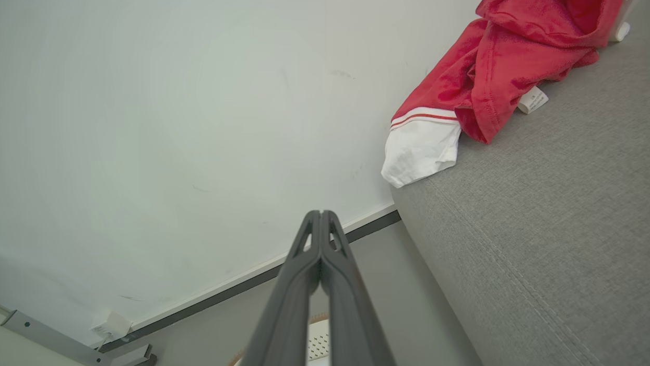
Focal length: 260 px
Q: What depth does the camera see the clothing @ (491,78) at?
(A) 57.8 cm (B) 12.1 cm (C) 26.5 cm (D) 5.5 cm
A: (C)
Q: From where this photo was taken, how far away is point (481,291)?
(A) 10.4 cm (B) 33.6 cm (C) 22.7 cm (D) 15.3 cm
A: (C)
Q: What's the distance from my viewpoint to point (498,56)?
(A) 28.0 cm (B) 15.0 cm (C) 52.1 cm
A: (A)
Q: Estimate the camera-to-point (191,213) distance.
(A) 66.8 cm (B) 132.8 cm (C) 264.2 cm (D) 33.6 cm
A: (A)
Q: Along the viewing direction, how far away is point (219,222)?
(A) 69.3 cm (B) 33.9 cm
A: (A)
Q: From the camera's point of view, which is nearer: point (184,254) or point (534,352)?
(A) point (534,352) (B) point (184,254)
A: (A)
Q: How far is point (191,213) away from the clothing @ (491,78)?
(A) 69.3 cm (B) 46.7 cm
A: (A)
